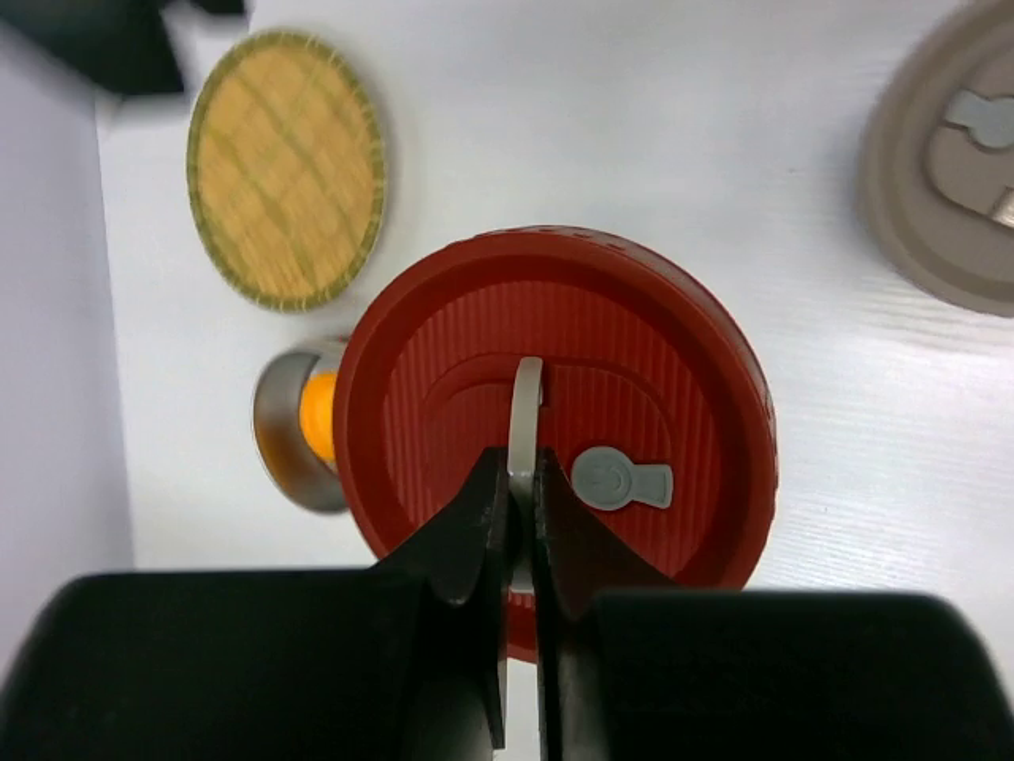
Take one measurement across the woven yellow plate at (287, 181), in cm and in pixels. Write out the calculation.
Real size ~ 17.6 cm
Edge pixels: (277, 30), (294, 310)
Apparent size = sqrt((294 - 277)**2 + (310 - 30)**2) = 281 px
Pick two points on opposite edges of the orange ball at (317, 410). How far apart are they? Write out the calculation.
Real size ~ 5.4 cm
Edge pixels: (316, 453), (319, 374)
Apparent size = sqrt((319 - 316)**2 + (453 - 374)**2) = 79 px
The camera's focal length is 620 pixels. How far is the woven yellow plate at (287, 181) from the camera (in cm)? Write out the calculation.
Depth = focal length * real size / apparent size = 620 * 17.6 / 281 = 38.8 cm
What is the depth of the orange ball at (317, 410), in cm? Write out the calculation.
Depth = focal length * real size / apparent size = 620 * 5.4 / 79 = 42.4 cm
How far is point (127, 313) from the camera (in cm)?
53.8
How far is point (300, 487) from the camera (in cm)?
41.8
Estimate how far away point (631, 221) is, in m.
0.33
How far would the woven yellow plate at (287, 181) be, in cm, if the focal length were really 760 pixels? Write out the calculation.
Depth = focal length * real size / apparent size = 760 * 17.6 / 281 = 47.6 cm
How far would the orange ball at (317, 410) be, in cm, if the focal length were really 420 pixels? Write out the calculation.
Depth = focal length * real size / apparent size = 420 * 5.4 / 79 = 28.7 cm
